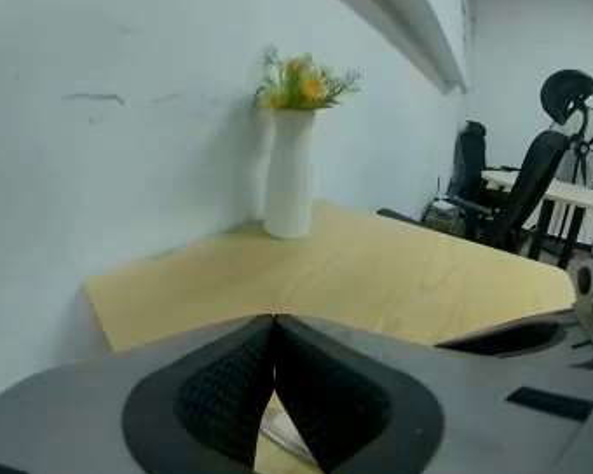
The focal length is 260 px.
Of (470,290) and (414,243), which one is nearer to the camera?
(470,290)

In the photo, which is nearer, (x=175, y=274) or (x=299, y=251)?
(x=175, y=274)

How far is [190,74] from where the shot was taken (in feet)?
1.135

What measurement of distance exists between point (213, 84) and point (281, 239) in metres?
0.312

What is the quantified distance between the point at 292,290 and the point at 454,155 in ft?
10.458

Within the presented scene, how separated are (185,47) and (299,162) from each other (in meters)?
0.272

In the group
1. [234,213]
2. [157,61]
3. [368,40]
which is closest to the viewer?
[157,61]

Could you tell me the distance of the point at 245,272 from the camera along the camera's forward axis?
15.71 inches

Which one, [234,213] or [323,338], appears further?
[234,213]

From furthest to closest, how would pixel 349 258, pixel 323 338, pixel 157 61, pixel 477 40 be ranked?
pixel 477 40
pixel 349 258
pixel 157 61
pixel 323 338

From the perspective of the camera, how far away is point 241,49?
1.308 ft

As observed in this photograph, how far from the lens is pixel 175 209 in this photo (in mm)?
415

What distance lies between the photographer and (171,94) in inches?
13.24

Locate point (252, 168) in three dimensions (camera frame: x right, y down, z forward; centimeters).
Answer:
(-9.1, -14.1, 52.1)

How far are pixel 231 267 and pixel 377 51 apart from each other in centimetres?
95.1

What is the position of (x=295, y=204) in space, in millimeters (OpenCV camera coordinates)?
(-1, -59, 478)

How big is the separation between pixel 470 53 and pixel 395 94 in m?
2.333

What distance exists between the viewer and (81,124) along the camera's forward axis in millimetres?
254

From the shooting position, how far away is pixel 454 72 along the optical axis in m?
1.800

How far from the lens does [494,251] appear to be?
0.518 meters

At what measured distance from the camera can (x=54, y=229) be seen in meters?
0.273

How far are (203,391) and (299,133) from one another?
0.425 meters

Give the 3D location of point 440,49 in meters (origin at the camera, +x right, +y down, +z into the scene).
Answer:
(0.958, -1.147, 1.317)
